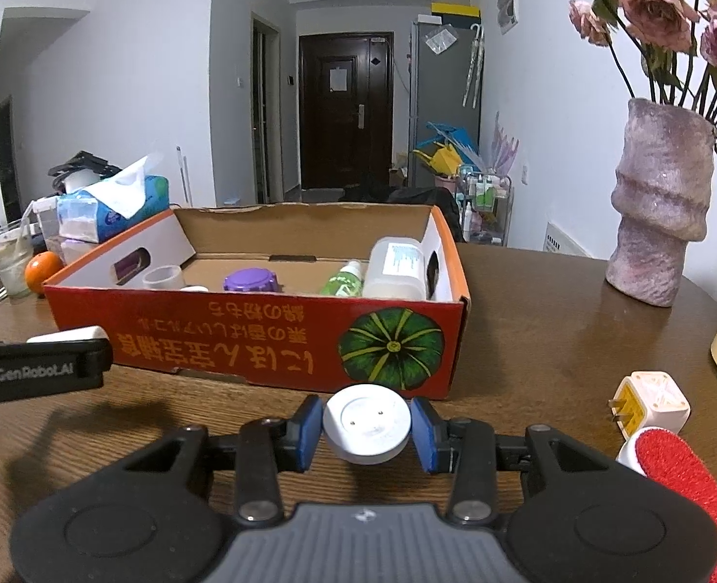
camera to the grey refrigerator at column 447, row 102 distance pls
Options: 253 cm | 364 cm | 524 cm
-> 253 cm
Estimate the distance from the camera to the spot at pixel column 277, row 295.
Options: 74 cm | 20 cm | 38 cm | 10 cm
-> 20 cm
Tell me how far it is between the grey refrigerator at column 447, row 102 and the wooden table at column 537, row 347.
Options: 165 cm | 279 cm
-> 279 cm
Can you tell how far the dark brown door at column 346, row 112 is from the camera?
Options: 258 cm | 421 cm | 97 cm | 158 cm
-> 421 cm
what is distance of the spot at pixel column 510, row 284 to the camera
Options: 38 cm | 69 cm
-> 38 cm
